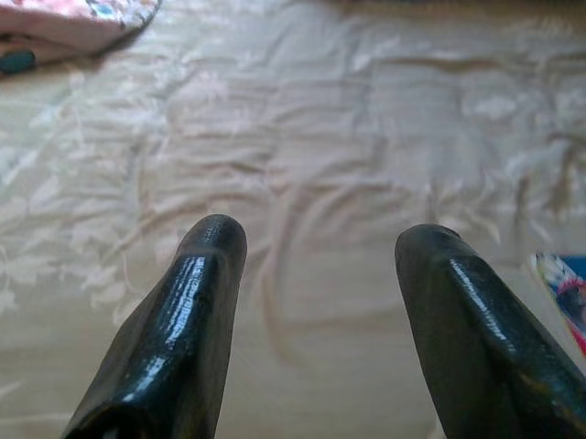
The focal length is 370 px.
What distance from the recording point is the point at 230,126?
0.48 meters

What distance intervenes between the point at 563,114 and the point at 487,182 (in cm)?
22.4

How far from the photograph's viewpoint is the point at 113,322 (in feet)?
0.96

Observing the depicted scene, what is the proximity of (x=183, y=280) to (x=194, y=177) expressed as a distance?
14.16 inches

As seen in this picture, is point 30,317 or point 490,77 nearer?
point 30,317

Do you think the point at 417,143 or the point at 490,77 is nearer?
the point at 417,143

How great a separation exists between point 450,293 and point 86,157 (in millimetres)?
456

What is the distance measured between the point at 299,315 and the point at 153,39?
0.58 m

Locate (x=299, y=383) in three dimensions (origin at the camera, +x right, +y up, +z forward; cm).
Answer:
(0.4, -11.9, 26.3)

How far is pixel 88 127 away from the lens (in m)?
0.47

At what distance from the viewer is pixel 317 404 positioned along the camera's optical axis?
0.835ft

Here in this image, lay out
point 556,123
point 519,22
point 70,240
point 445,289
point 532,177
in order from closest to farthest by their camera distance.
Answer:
point 445,289, point 70,240, point 532,177, point 556,123, point 519,22

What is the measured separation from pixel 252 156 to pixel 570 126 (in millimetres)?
435

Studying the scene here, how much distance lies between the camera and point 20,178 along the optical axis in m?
0.40

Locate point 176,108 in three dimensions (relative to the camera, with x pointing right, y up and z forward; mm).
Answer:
(-162, 152, 505)

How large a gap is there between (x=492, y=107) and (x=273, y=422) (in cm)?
50.7

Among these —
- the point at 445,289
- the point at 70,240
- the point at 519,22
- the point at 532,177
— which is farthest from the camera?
the point at 519,22

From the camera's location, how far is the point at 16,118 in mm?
471

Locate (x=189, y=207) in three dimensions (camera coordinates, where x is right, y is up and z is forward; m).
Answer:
(-0.108, 0.012, 0.379)

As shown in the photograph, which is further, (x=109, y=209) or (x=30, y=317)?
(x=109, y=209)

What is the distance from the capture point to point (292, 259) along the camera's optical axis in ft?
1.10

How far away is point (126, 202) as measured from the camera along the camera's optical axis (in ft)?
1.25

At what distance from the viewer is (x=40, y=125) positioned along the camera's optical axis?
464mm
